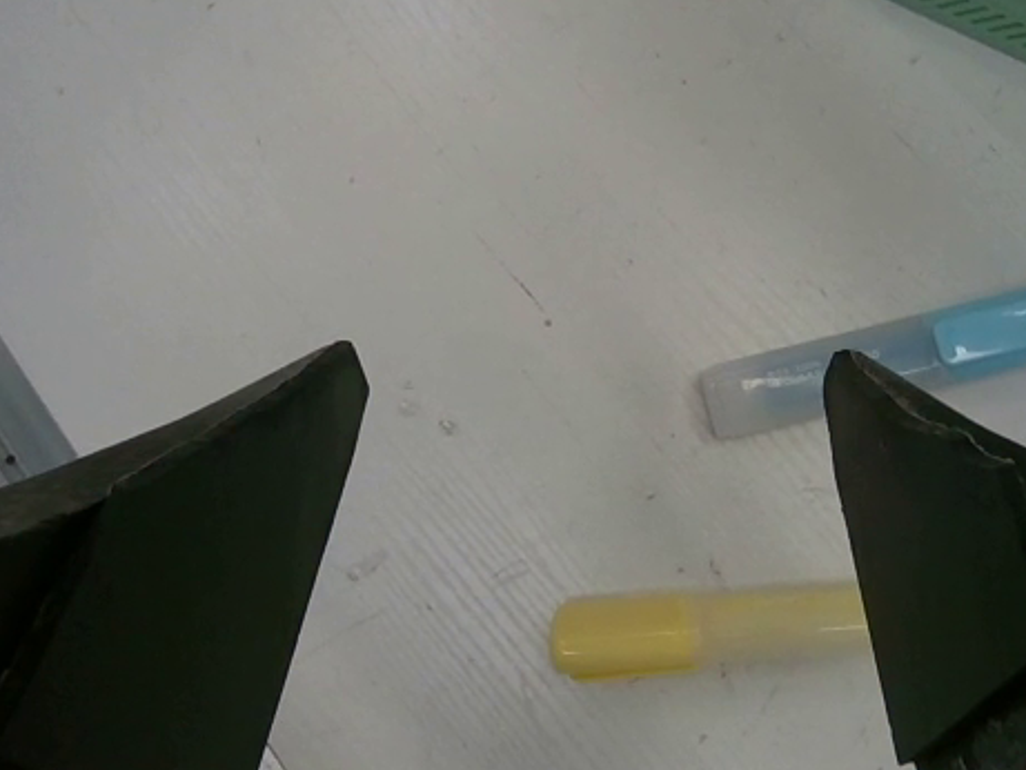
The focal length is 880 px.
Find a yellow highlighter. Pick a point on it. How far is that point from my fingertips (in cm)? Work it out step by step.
Where the fingertips would meet: pixel (591, 370), depth ≈ 14.9 cm
Yellow highlighter: pixel (610, 637), depth ≈ 25.6 cm
Ahead = object depth - fingertip depth = 25.6 - 14.9 = 10.7 cm
Right of the fingertips ≈ 0.1 cm
Down from the fingertips ≈ 9.1 cm
Total distance = sqrt(ahead^2 + right^2 + down^2) = sqrt(10.7^2 + 0.1^2 + 9.1^2) = 14.0 cm
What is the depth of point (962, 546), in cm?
9.1
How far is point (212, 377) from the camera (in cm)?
30.3
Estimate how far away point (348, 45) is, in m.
0.327
